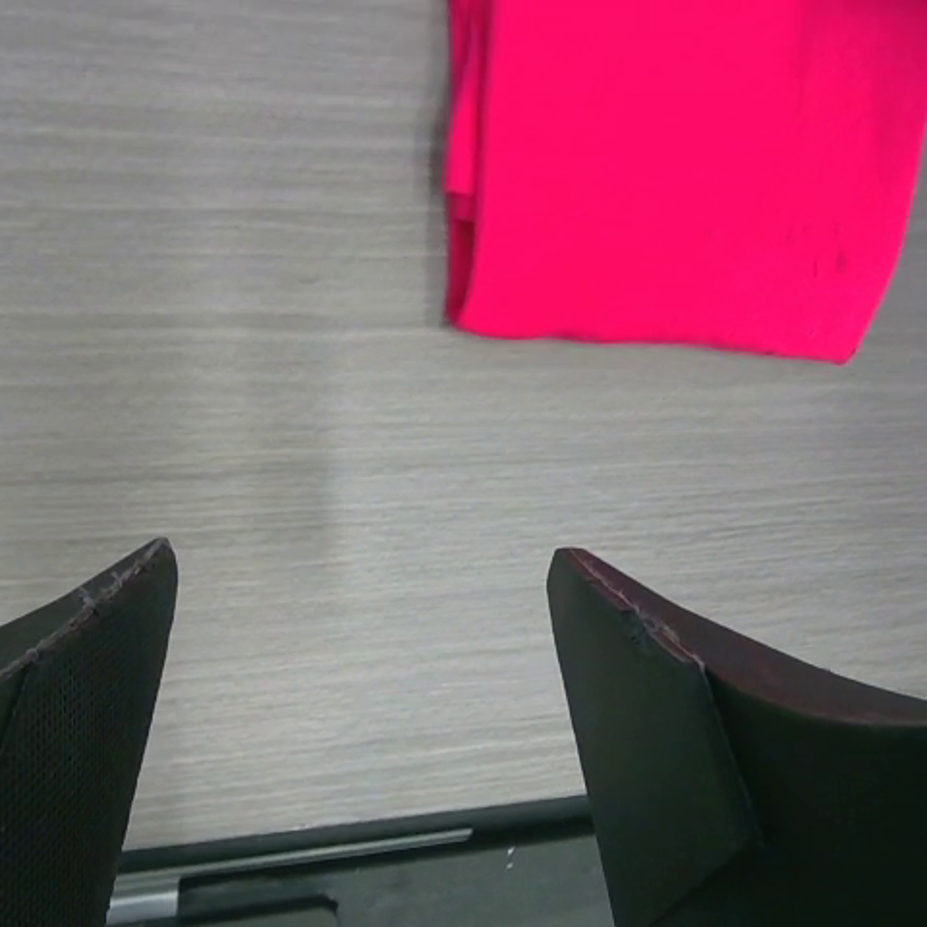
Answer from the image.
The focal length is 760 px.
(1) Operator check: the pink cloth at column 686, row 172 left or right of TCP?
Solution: Right.
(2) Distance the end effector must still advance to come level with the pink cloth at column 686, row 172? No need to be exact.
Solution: ~10 inches.
